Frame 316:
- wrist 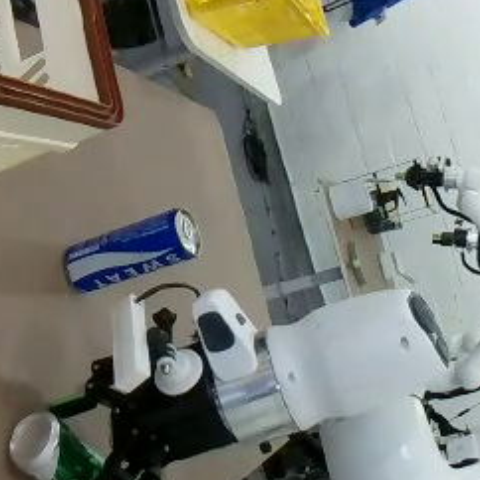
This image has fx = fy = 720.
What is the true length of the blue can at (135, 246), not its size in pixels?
roughly 138 mm
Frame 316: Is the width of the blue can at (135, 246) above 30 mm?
yes
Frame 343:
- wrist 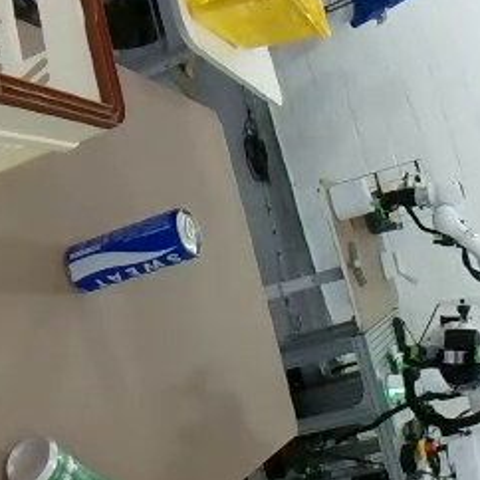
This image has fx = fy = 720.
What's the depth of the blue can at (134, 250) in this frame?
roughly 697 mm
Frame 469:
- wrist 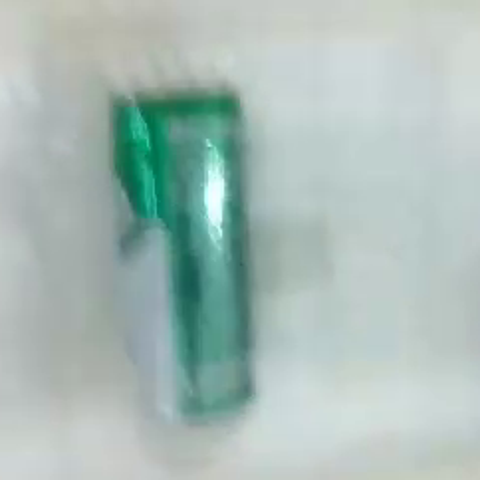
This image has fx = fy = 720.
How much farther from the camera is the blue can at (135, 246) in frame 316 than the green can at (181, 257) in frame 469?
429 mm
